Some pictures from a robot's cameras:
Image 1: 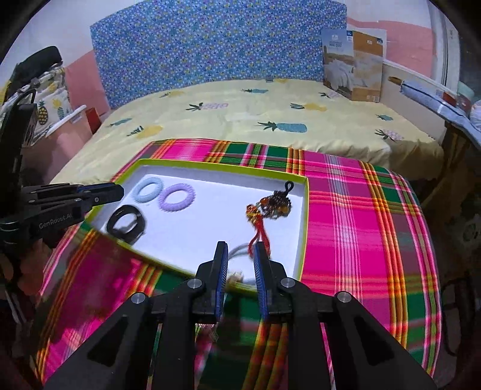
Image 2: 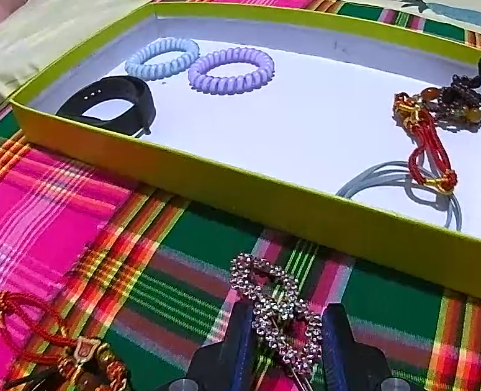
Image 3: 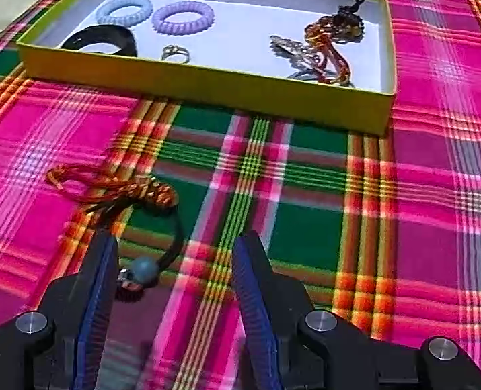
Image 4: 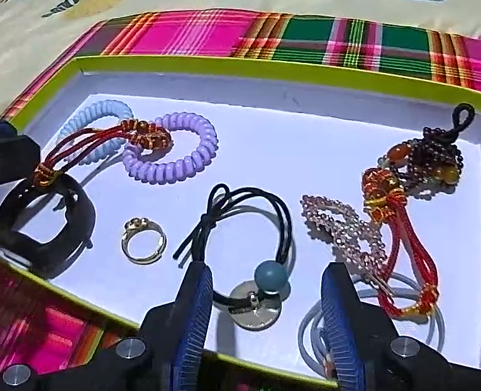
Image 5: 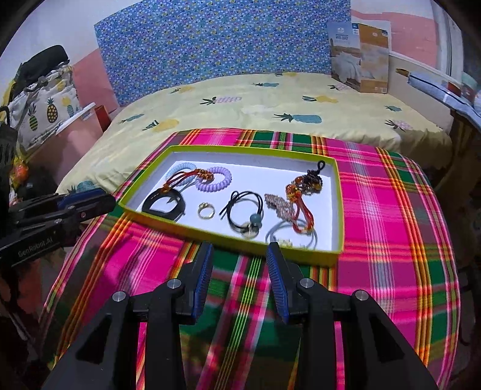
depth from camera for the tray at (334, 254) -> Approx. 14.6cm
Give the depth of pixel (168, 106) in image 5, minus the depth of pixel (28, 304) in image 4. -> 70.6cm
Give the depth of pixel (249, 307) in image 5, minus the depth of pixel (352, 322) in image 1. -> 10.1cm
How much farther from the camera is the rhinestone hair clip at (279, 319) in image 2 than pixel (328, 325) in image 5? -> 7.1cm
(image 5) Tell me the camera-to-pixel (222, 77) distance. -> Approx. 113.6cm
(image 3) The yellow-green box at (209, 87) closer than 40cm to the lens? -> Yes
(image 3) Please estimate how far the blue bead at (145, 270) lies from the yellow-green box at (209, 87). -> Approx. 12.7cm
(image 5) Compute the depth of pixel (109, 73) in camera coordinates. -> Approx. 93.3cm
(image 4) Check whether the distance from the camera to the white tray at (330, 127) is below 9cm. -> No
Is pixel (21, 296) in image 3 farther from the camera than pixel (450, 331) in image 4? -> Yes
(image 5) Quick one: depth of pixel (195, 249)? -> Approx. 20.0cm
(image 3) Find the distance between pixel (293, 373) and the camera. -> Approx. 7.5cm
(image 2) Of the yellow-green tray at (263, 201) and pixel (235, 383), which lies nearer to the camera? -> Pixel (235, 383)
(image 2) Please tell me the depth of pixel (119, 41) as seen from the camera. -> Approx. 27.2cm
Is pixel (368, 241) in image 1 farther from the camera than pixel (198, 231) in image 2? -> Yes
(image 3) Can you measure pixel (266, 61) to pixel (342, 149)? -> Approx. 9.8cm
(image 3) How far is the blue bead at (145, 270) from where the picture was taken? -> Approx. 19.1cm
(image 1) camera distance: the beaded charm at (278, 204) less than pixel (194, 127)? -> Yes
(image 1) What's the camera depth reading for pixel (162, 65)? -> Approx. 95.4cm
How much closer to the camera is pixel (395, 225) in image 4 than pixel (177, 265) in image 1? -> 2.5cm
